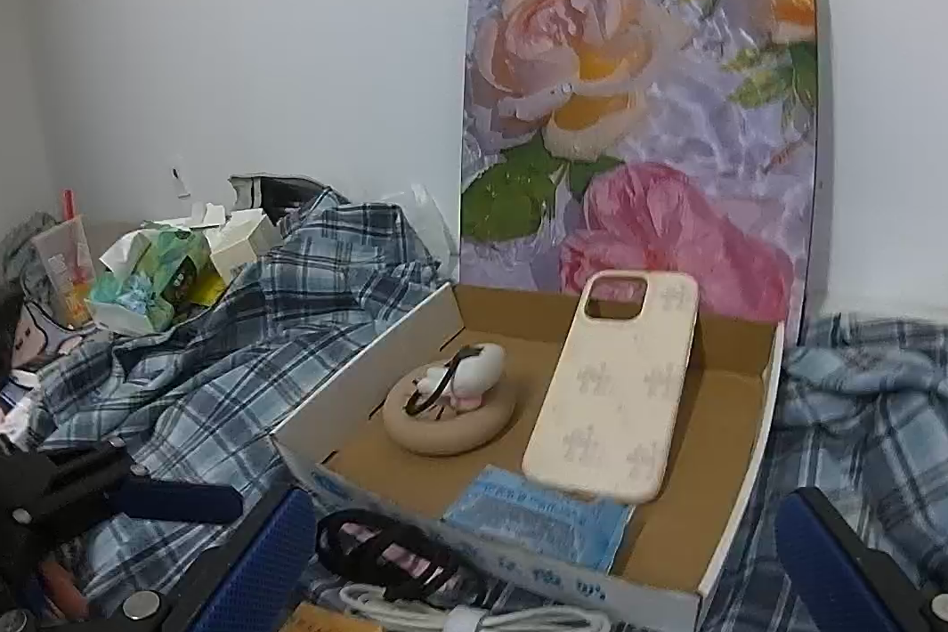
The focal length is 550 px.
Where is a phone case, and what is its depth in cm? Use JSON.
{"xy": [615, 395], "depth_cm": 28.7}
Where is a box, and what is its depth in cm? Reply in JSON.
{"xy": [678, 545], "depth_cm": 23.0}
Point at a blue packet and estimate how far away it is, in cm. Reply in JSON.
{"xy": [535, 515], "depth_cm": 21.8}
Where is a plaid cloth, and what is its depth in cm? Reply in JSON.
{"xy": [944, 449], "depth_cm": 20.2}
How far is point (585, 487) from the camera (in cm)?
25.9
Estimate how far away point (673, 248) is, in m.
0.370
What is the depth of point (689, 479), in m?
0.263
